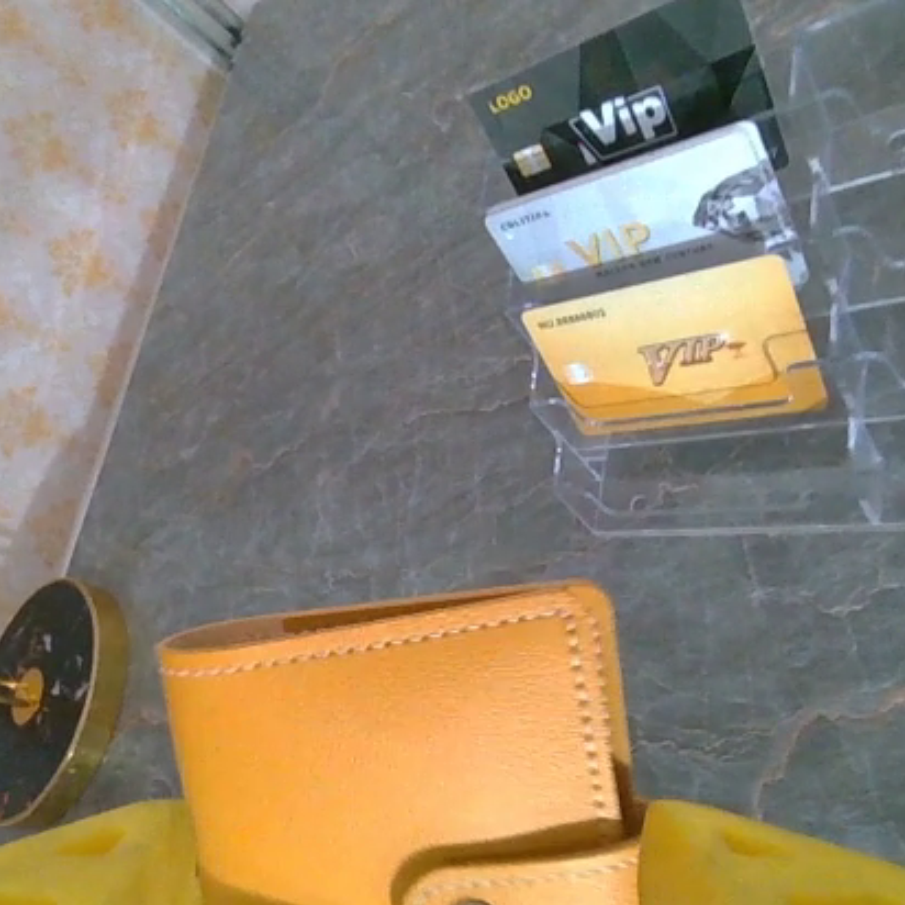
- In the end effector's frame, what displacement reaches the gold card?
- 8.8 cm right; 0.6 cm up; 18.9 cm forward.
